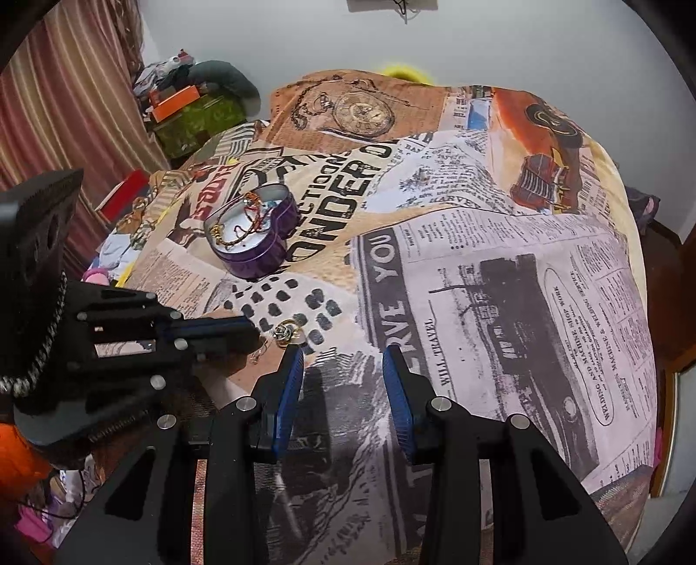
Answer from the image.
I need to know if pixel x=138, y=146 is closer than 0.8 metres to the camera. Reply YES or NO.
NO
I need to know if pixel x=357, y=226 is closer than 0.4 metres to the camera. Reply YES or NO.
YES
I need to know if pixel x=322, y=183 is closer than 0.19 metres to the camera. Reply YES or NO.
NO
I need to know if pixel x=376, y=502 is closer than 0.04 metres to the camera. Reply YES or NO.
NO
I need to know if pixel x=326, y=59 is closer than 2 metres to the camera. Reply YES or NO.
YES
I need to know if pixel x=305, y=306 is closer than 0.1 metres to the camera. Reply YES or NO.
NO
